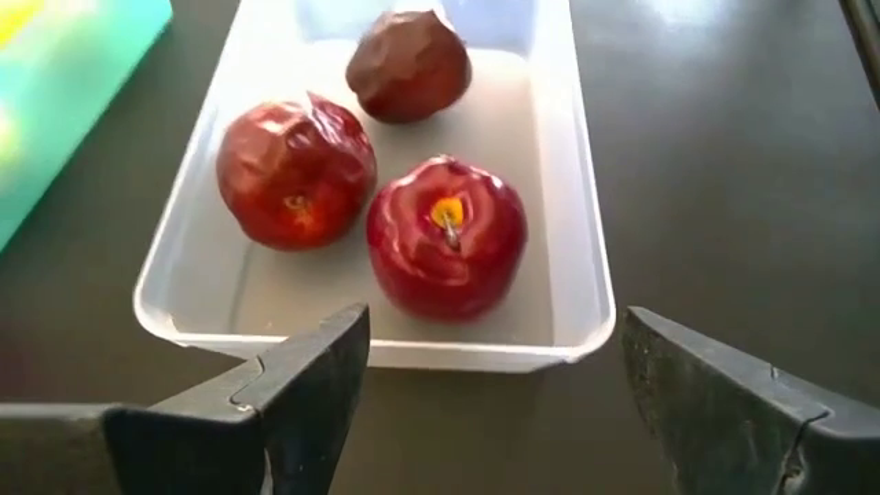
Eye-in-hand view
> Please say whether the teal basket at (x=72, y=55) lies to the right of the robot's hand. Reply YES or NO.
NO
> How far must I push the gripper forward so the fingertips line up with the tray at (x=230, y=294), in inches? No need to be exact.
4 inches
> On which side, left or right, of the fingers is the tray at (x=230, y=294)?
left
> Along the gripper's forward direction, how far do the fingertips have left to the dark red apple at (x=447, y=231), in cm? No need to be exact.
7 centimetres
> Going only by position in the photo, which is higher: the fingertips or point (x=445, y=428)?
the fingertips
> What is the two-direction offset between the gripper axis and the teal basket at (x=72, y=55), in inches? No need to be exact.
left by 9 inches, up by 3 inches
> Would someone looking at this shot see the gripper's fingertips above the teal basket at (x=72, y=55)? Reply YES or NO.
NO
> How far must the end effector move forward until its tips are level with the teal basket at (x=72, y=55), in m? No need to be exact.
0.19 metres
